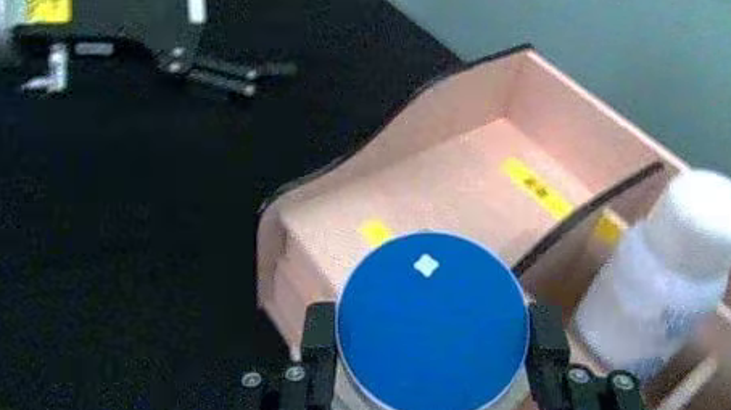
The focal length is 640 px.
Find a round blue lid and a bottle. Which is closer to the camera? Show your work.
Round blue lid: at (424, 359), depth ≈ 15.0 cm
Bottle: at (662, 278), depth ≈ 24.1 cm
Depths: 15.0 < 24.1
Closer to the camera: round blue lid
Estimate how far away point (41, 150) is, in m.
0.447
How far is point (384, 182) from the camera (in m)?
0.362
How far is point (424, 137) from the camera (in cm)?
38.1
